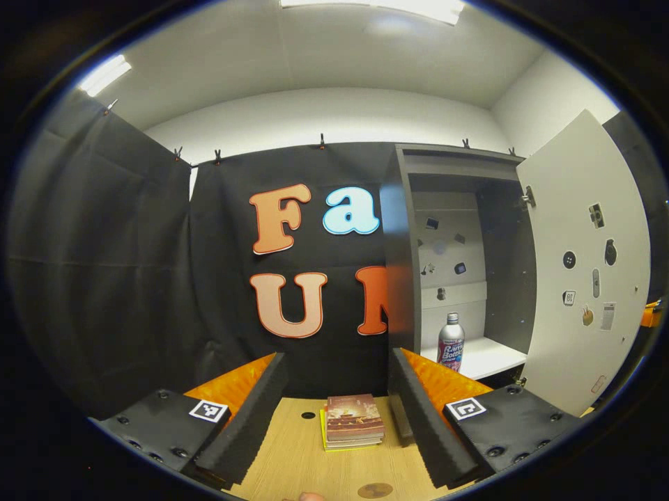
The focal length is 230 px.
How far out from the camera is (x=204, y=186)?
941mm

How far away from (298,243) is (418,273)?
0.60 m

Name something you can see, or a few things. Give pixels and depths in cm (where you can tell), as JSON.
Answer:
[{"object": "grey cabinet", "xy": [398, 277]}, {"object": "table", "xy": [283, 459]}, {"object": "silver bottle", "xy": [450, 342], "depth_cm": 40.9}, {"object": "round brown coaster", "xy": [375, 490]}]

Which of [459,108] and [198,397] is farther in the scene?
[459,108]

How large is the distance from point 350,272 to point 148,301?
0.79 metres

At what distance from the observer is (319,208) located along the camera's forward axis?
0.93 meters

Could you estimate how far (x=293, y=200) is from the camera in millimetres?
939

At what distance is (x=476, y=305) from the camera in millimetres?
649

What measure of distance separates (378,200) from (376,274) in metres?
0.35

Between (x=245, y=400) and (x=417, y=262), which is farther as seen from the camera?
(x=417, y=262)

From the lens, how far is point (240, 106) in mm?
1514

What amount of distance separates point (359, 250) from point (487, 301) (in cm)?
54.9

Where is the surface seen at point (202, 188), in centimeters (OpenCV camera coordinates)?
(-66.0, -35.1, 93.7)

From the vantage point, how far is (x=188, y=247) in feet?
2.85

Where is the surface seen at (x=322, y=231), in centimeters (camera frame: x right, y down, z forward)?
(-5.0, -8.9, 90.9)

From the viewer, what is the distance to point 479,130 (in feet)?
4.25

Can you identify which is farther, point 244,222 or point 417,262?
point 244,222

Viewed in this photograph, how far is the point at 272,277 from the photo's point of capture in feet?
2.93
